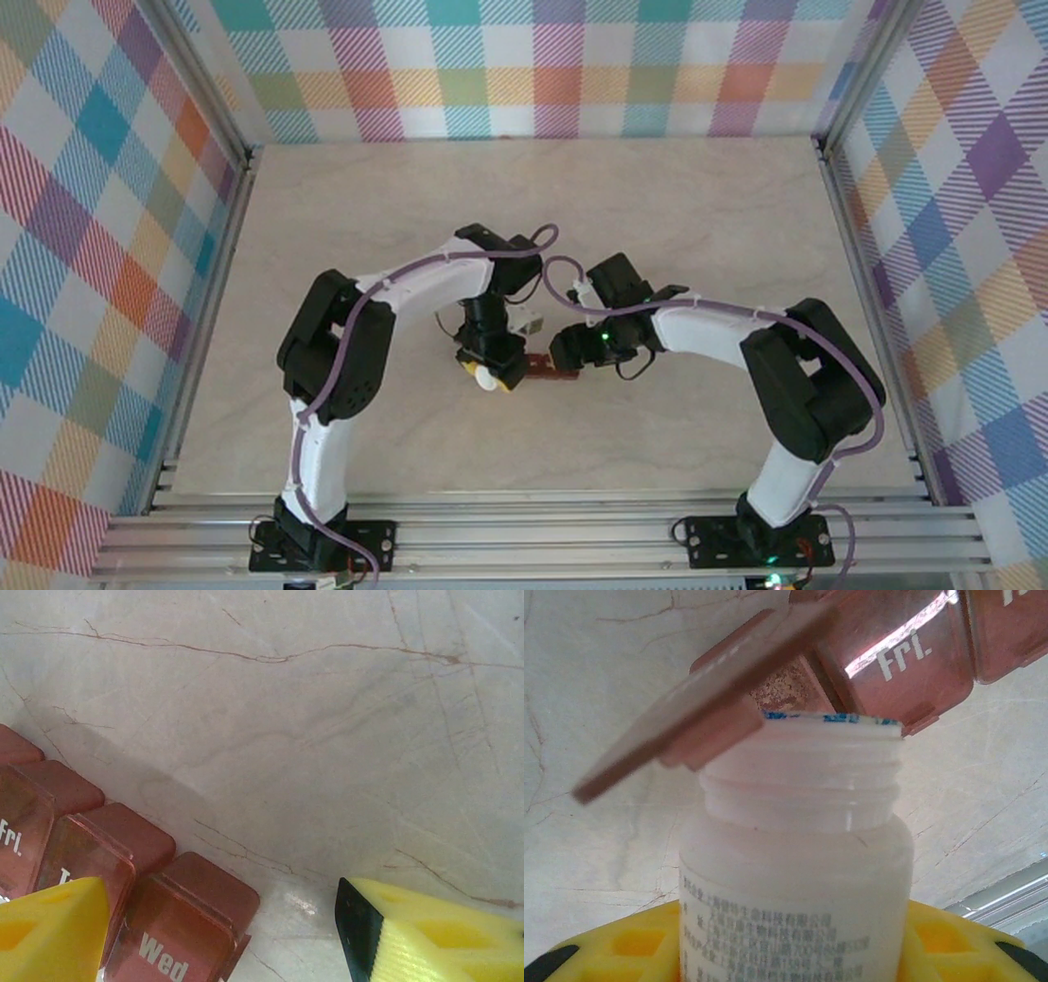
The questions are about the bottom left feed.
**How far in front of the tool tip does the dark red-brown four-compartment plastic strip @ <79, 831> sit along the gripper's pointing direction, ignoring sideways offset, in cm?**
1.1 cm

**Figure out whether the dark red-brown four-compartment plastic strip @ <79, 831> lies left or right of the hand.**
Left

